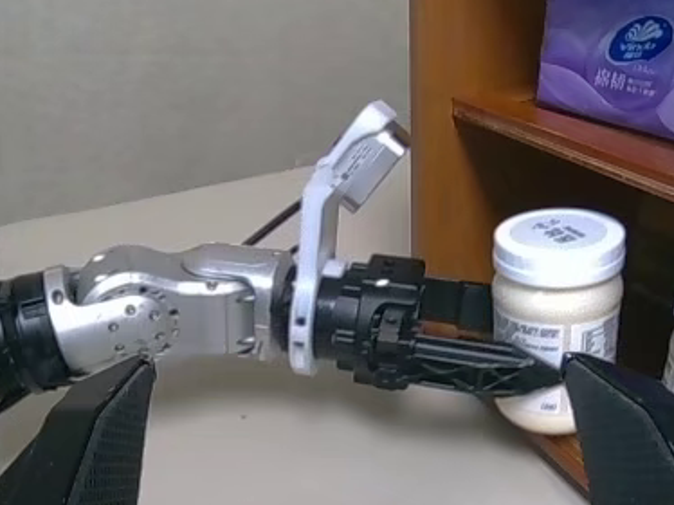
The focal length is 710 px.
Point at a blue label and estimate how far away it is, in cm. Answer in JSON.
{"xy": [644, 36], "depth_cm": 27.5}
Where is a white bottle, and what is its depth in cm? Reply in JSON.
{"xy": [559, 258], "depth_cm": 28.4}
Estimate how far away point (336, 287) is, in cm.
32.4
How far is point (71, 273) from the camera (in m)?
0.34
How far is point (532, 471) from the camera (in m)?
0.35
